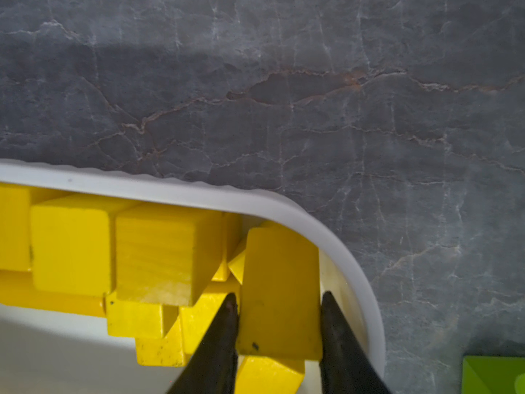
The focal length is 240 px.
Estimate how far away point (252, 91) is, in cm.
13.7
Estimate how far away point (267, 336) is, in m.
0.079
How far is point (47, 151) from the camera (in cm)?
14.9
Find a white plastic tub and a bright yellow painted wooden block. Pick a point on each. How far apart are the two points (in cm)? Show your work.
White plastic tub: pixel (8, 349), depth ≈ 16.2 cm
Bright yellow painted wooden block: pixel (278, 313), depth ≈ 8.1 cm
Difference across the image ≈ 19.0 cm
Depth difference = 16.2 - 8.1 = 8.1 cm
Total distance = sqrt(difference across the image^2 + depth difference^2) = sqrt(19.0^2 + 8.1^2) = 20.7 cm
